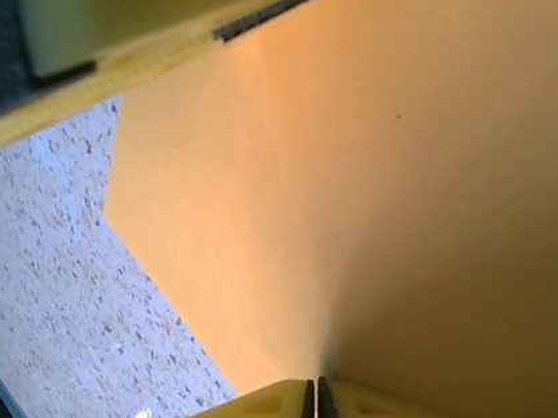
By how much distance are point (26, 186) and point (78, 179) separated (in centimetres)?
4.3

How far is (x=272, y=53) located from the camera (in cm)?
7.8

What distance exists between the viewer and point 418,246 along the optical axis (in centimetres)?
6.9

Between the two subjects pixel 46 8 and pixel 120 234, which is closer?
pixel 46 8

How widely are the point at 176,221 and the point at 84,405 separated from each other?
0.130m

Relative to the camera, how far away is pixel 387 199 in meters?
0.071

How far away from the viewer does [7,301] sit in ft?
0.802

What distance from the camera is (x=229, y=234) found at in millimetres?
100

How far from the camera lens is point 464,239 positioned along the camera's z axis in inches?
2.51

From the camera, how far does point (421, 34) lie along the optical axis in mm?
60

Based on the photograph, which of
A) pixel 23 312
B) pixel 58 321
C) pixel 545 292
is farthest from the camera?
pixel 23 312

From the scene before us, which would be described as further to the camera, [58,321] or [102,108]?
[58,321]

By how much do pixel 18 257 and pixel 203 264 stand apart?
13.1 cm

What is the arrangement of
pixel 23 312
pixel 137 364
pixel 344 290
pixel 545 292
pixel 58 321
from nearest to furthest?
pixel 545 292 < pixel 344 290 < pixel 137 364 < pixel 58 321 < pixel 23 312

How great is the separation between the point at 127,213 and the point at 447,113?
0.294 feet

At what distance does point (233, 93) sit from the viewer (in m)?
0.087

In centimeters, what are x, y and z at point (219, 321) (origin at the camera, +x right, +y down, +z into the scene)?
(-1.2, 2.4, 11.3)

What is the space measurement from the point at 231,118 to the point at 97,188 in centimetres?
6.2

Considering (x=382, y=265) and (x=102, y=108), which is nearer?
(x=382, y=265)

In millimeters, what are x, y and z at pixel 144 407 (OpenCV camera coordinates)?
(-40, 60, 161)

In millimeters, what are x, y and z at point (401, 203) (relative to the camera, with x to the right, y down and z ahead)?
(16, -1, 69)

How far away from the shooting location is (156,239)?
12.2 cm

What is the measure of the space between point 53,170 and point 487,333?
0.430 feet
